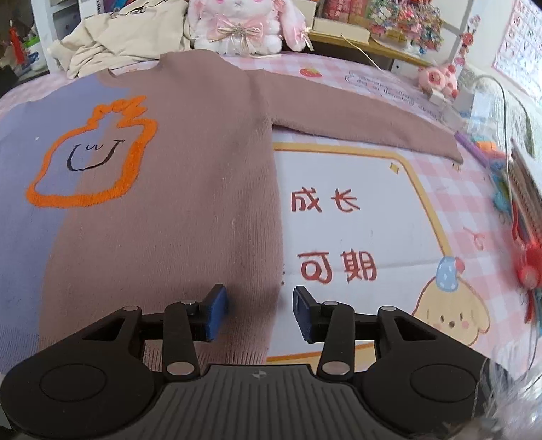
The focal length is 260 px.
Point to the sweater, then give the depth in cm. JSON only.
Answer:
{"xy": [178, 205], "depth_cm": 19.6}

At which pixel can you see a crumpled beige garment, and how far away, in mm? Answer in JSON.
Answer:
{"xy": [124, 36], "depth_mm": 353}

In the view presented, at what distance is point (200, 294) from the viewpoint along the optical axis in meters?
0.16

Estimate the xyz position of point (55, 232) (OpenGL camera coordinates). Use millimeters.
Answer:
(-180, -8, -168)

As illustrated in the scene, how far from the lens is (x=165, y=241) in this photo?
178 millimetres

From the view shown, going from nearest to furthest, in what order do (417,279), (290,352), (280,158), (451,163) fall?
1. (290,352)
2. (417,279)
3. (280,158)
4. (451,163)

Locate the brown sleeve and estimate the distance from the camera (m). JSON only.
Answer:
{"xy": [355, 113], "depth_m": 0.314}

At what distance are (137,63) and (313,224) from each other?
430 millimetres

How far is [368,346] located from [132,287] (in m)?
0.16

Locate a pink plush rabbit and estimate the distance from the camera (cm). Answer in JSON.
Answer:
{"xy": [238, 21], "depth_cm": 34.8}

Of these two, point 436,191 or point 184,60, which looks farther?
point 184,60

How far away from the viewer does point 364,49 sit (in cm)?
45.1

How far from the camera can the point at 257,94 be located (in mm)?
300

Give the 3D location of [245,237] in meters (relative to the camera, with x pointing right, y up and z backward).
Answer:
(-0.018, -0.012, -0.184)

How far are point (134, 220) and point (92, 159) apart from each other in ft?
0.33

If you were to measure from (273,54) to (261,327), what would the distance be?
1.473 ft

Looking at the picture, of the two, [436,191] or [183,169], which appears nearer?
[183,169]

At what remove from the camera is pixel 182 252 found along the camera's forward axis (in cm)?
17.5

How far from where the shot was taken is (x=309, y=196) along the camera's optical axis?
0.23m

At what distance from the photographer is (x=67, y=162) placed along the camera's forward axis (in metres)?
0.21

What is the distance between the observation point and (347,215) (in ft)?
0.72
